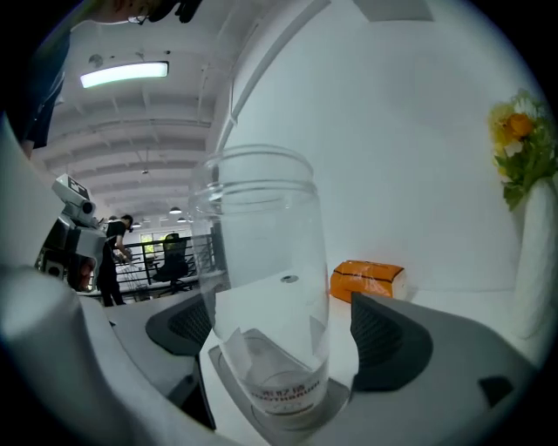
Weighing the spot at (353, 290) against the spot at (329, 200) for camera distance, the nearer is the spot at (353, 290).
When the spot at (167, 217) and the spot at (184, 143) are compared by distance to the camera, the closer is the spot at (184, 143).
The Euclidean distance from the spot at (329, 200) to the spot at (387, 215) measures 18.2 centimetres.
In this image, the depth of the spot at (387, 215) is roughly 26.2 centimetres.
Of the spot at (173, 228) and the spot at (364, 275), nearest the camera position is the spot at (364, 275).
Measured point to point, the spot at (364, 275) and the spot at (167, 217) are 640.9 centimetres apart.
